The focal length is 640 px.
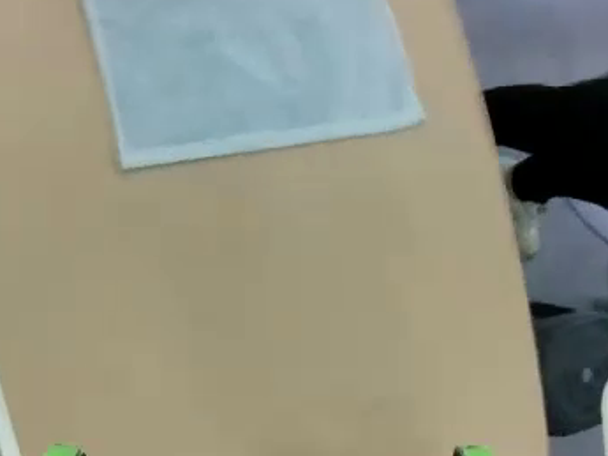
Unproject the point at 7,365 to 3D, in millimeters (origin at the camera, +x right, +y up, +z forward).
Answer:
(-269, -122, 529)

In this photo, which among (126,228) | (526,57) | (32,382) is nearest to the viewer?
(32,382)

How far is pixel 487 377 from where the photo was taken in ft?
2.37

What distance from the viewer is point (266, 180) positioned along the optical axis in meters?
0.64

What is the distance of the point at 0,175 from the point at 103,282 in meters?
0.14

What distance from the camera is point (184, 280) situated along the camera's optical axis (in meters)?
0.60

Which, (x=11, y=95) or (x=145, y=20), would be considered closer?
(x=11, y=95)

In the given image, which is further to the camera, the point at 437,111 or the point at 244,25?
the point at 437,111

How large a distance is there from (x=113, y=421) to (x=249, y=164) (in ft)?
0.93

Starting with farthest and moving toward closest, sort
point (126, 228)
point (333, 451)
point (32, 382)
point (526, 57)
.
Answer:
point (526, 57) → point (333, 451) → point (126, 228) → point (32, 382)

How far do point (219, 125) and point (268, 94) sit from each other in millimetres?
65

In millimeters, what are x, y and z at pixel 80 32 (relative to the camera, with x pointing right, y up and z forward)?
(-217, 199, 591)

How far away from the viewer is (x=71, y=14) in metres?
0.59

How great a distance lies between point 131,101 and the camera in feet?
1.97

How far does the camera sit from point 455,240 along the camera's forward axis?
2.374 ft

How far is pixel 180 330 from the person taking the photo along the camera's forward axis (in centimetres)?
59.3

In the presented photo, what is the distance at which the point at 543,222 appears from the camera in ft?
6.30

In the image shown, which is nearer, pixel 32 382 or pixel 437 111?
pixel 32 382

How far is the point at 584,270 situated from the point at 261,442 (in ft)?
5.49

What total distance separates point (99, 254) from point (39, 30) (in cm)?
23.3

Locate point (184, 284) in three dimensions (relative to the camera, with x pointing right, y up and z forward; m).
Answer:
(-0.114, -0.053, 0.600)

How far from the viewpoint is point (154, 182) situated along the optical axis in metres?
0.60

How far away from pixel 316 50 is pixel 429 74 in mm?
145
